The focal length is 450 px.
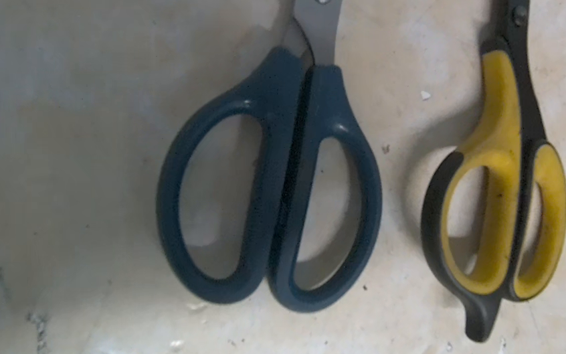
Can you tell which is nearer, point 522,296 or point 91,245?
point 91,245

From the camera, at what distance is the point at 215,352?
0.453ft

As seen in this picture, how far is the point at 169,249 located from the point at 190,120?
32 millimetres

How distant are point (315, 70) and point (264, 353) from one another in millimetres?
82

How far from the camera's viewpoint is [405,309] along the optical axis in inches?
6.07

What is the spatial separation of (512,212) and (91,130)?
0.434ft

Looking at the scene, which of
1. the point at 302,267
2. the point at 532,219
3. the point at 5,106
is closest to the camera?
the point at 5,106

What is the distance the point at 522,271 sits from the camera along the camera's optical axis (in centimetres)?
16.4

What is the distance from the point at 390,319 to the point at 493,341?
0.153 feet

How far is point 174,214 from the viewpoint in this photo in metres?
0.12

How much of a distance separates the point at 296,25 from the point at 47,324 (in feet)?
0.33

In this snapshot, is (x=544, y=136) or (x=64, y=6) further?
(x=544, y=136)

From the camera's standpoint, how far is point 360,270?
0.451 feet

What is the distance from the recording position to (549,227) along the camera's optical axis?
16.1 centimetres

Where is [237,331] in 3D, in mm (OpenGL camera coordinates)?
(-13, -43, -139)

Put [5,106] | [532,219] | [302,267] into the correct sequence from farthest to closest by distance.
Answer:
[532,219], [302,267], [5,106]

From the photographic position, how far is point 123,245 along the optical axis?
129 millimetres

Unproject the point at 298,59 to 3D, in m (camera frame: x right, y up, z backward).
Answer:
(0.005, 0.032, -0.128)

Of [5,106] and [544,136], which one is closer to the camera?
[5,106]

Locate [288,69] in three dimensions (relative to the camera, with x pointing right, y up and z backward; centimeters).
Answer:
(0.2, 2.9, -12.8)

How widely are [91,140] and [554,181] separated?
0.15 m

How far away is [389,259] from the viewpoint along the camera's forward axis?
151 mm

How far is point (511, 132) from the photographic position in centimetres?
14.6
